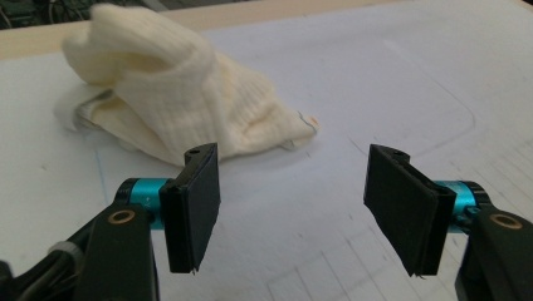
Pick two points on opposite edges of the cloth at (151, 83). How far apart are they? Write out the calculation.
Actual size ≈ 17.5 cm
Edge pixels: (64, 53), (310, 139)
Apparent size = √((310 - 64)² + (139 - 53)²) = 261 px
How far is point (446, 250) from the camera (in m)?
0.180
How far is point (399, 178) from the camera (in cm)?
8.5
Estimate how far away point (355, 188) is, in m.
0.201
